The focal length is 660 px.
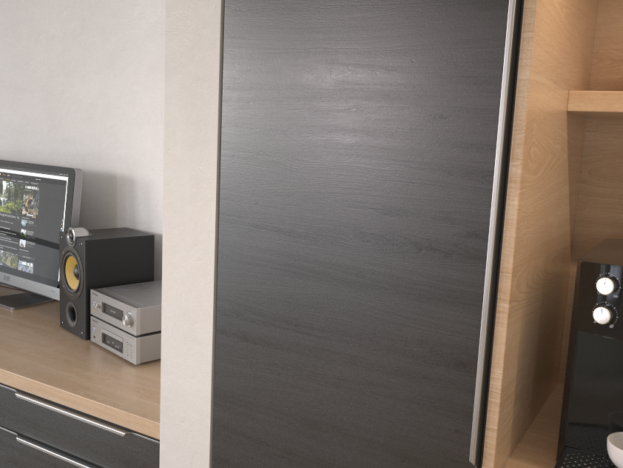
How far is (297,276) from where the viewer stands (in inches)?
51.6

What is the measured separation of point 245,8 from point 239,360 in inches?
28.5

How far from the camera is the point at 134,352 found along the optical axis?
1.91 meters

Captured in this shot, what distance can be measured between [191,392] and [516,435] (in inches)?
27.9

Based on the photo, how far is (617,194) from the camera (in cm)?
153

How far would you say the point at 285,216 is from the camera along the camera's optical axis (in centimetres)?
131

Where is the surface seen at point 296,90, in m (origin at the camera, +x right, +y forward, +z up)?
(-0.03, 1.27, 0.28)

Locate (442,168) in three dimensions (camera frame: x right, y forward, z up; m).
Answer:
(0.23, 1.13, 0.11)

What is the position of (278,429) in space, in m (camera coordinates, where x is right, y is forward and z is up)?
(-0.07, 1.37, -0.41)

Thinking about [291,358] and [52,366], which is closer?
[291,358]

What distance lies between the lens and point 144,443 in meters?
1.59

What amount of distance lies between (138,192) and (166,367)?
98 centimetres

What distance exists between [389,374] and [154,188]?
1.35 metres

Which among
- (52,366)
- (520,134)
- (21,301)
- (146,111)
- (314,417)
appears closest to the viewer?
(520,134)

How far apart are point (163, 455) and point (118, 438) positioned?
0.15 meters

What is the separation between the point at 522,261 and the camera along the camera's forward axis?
3.74 ft

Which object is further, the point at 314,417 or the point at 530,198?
the point at 314,417

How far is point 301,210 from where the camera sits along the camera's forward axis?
129 cm

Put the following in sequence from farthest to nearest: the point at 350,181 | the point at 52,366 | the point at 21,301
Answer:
the point at 21,301, the point at 52,366, the point at 350,181

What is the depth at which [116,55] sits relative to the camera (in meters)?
2.33

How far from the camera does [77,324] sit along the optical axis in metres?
2.17

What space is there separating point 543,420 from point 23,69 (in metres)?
2.27

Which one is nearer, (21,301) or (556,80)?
(556,80)
